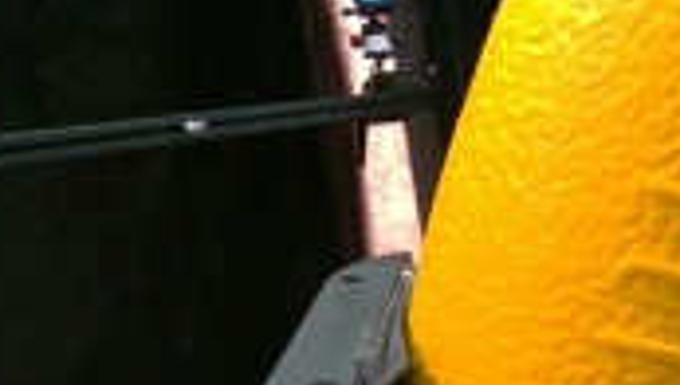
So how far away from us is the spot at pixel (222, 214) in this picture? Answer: Estimated at 1.37 m.
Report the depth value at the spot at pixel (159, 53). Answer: Approximately 1.33 m.
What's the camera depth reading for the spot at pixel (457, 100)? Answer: Looks like 1.51 m.
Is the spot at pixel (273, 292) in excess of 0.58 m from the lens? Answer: Yes.
